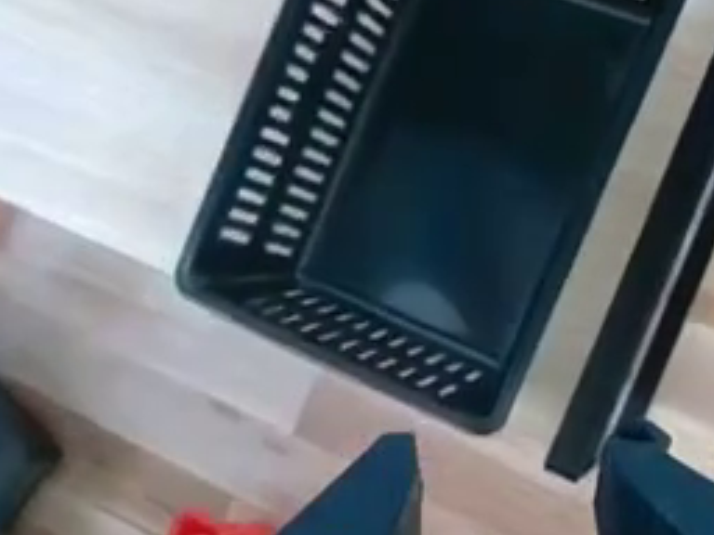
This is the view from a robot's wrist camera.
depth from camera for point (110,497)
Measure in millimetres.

520 millimetres.

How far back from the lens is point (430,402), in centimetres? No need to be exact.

Depth: 25 centimetres.

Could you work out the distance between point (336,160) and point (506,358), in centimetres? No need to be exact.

~9 centimetres

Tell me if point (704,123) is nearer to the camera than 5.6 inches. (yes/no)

No.

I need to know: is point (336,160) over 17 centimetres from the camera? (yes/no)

Yes.

